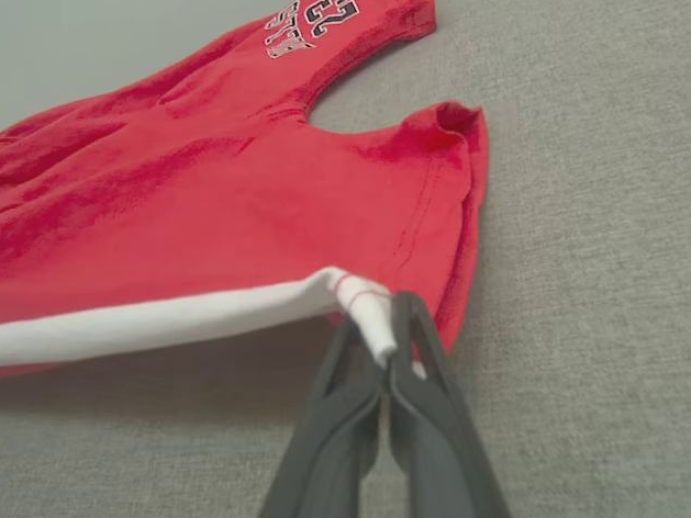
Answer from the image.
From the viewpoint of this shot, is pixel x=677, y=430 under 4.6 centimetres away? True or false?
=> False
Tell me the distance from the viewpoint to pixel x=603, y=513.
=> 10.9 centimetres
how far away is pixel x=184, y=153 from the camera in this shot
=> 26.5 centimetres
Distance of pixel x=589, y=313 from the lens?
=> 13.6 centimetres
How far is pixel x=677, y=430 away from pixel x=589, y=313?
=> 3.4 centimetres
